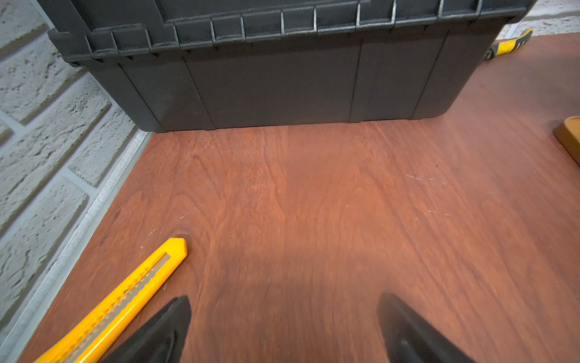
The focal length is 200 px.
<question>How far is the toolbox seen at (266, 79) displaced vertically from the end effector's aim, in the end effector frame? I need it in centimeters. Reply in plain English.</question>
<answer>Just 8.6 cm up.</answer>
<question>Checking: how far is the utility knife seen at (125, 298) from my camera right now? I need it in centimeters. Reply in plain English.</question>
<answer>The depth is 15.7 cm.</answer>
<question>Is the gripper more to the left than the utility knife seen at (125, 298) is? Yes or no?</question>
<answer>No</answer>
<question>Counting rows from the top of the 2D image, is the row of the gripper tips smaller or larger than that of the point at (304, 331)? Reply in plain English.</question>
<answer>The row number is smaller for the gripper tips.</answer>
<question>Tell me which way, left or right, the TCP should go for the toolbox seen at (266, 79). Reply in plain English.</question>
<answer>Going by the photo, left.</answer>
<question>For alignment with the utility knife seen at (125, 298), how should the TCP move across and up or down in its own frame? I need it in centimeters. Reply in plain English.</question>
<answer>The gripper should go 12.4 cm left and 5.5 cm down.</answer>
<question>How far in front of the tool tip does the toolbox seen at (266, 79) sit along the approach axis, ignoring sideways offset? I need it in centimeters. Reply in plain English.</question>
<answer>Roughly 17.6 cm ahead of the tips.</answer>
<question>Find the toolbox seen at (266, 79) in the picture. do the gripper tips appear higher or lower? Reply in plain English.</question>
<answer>The gripper tips are lower in the picture.</answer>
